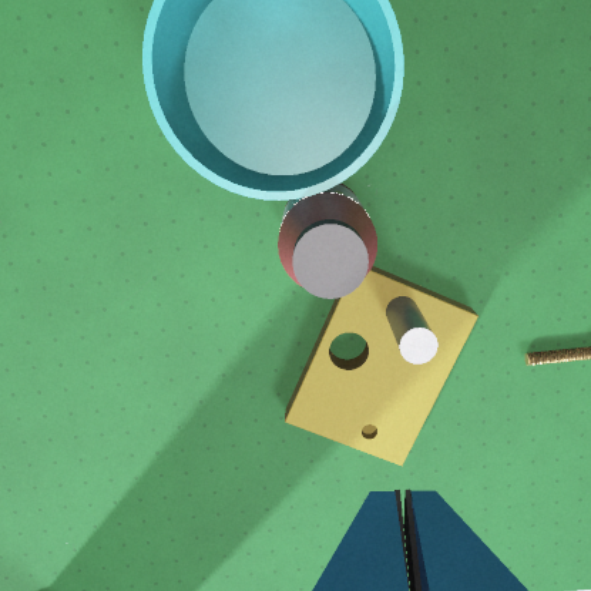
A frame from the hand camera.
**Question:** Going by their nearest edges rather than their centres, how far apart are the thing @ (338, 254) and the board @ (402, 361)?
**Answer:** ~0.5cm

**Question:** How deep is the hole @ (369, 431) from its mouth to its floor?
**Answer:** ~0.7cm

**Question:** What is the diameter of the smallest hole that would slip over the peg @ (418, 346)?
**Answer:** ~1.8cm

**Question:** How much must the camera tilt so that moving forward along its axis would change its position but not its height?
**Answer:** ~75°

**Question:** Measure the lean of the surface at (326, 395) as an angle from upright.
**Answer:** ~90°

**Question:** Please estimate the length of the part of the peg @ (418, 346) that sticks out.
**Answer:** ~5.9cm

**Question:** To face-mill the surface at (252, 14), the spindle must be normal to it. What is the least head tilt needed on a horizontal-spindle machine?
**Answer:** ~90°

